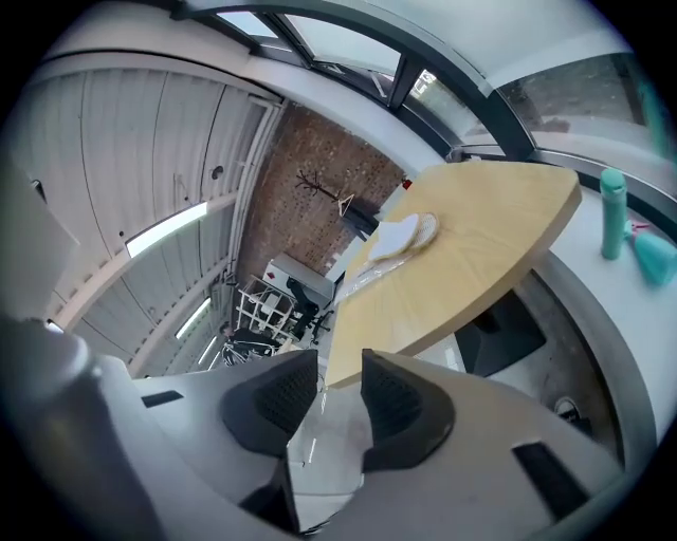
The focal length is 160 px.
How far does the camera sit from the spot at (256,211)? 273.9 cm
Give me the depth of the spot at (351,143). 188.6 cm
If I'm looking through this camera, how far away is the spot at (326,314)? 280.3 cm
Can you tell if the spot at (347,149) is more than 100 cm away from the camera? yes
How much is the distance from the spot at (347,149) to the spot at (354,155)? 14.1 cm
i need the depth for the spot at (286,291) 308.3 cm
